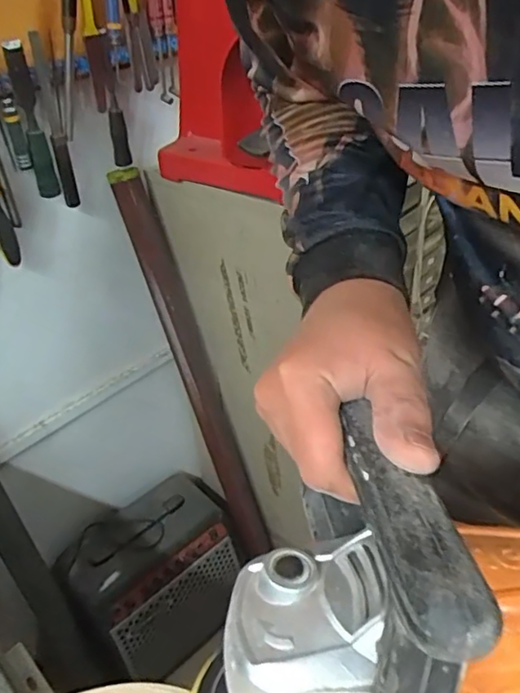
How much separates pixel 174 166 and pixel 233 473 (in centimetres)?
56.2

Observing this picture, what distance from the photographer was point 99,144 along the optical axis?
82.3 cm

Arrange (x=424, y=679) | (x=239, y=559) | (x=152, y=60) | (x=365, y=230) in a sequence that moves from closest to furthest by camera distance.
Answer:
(x=424, y=679) → (x=365, y=230) → (x=152, y=60) → (x=239, y=559)

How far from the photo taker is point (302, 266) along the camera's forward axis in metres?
0.369

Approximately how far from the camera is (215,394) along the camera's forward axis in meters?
1.005

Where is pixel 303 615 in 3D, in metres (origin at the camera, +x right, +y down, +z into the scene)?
(0.020, 0.129, 0.276)

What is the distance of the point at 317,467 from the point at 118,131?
2.276 ft

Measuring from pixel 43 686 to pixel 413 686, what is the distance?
0.753 meters

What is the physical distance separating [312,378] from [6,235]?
60.9 cm

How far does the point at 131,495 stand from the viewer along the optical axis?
114.0 centimetres

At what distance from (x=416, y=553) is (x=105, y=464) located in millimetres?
940

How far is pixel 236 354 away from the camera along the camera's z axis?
0.938 meters

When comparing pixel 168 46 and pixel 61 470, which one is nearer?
pixel 168 46

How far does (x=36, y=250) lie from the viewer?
777mm

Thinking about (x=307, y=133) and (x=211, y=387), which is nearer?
(x=307, y=133)

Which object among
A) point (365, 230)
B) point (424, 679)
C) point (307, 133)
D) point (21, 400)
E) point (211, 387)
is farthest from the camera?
point (211, 387)

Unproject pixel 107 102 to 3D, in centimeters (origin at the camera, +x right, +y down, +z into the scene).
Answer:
(-21.6, -34.4, 78.1)

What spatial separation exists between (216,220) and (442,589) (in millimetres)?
688

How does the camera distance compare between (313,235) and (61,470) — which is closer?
(313,235)

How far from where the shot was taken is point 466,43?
232 mm

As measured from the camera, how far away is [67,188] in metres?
0.780

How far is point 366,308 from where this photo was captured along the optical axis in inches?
11.57

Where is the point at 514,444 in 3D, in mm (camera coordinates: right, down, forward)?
(217, 84, 500)
